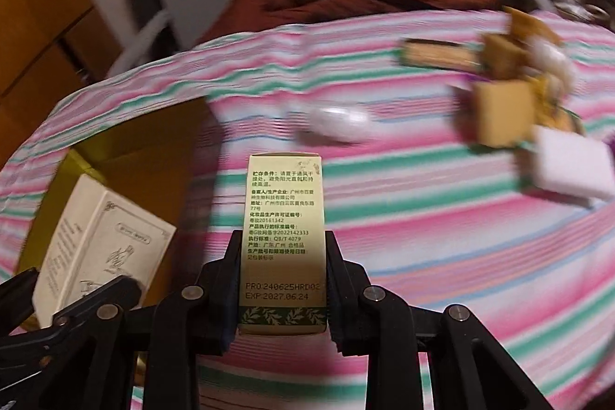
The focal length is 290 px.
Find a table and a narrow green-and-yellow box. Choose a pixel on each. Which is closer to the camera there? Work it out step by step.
Table: pixel (468, 256), depth ≈ 16.6 cm
Narrow green-and-yellow box: pixel (283, 242), depth ≈ 9.7 cm
Depths: 9.7 < 16.6
Answer: narrow green-and-yellow box
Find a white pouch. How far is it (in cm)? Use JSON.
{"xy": [339, 122], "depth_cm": 23.7}
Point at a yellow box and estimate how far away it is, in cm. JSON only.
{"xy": [98, 159], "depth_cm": 36.9}
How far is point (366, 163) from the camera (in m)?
0.242
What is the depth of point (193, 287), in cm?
8.0
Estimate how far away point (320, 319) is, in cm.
8.6
